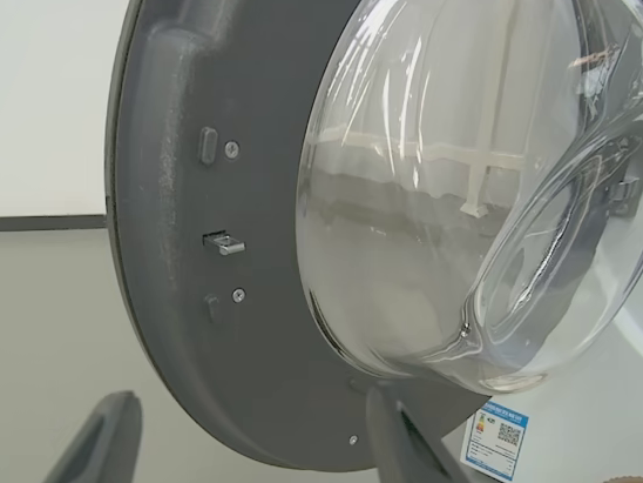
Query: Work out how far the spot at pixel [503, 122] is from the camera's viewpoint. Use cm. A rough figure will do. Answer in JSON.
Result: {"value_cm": 31}
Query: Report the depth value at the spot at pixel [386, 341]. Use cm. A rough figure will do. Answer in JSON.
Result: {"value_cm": 33}
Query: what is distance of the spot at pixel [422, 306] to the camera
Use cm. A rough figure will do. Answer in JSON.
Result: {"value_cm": 31}
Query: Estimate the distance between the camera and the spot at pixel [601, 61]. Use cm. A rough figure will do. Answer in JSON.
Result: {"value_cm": 34}
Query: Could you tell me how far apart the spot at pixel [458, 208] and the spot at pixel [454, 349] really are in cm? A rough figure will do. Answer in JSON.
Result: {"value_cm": 8}
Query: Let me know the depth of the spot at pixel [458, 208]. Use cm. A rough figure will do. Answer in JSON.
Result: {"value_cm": 30}
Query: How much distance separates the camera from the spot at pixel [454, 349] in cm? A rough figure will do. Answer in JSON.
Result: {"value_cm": 32}
